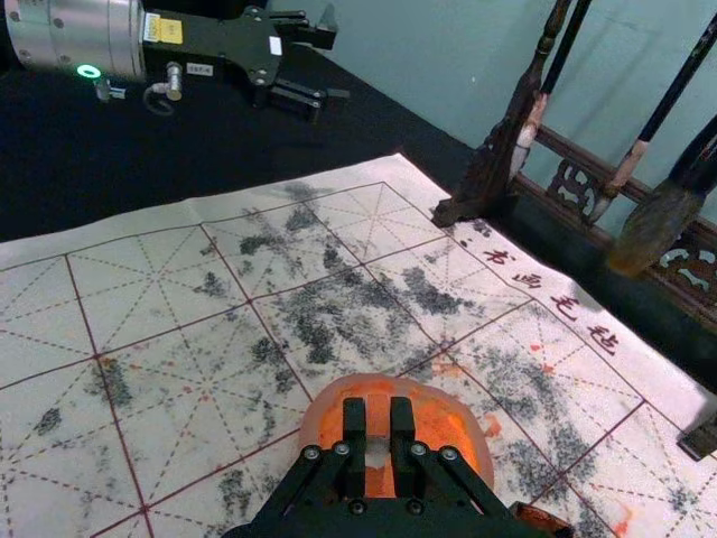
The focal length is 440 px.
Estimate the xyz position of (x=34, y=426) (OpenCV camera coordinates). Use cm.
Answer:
(-16.9, 8.3, 22.9)

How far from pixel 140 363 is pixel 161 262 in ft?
0.296

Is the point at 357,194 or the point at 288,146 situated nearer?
the point at 357,194

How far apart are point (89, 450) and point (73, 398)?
3.4cm

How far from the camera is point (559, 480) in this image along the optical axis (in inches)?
9.68

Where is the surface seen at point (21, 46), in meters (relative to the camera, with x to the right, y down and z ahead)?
(-0.218, -0.145, 0.286)

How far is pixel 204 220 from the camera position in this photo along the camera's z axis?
375mm

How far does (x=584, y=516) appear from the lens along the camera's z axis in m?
0.233

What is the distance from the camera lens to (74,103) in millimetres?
489

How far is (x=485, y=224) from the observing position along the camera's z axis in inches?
17.01

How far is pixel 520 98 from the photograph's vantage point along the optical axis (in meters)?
0.359

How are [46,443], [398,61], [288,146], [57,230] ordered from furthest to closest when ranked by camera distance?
[398,61] → [288,146] → [57,230] → [46,443]

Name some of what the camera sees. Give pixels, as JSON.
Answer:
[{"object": "small block", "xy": [379, 417]}]

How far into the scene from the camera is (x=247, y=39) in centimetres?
32.9

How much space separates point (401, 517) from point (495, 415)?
0.638ft

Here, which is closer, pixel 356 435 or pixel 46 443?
pixel 356 435

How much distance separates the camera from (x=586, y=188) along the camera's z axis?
0.340 metres

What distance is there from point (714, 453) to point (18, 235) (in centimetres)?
49.9
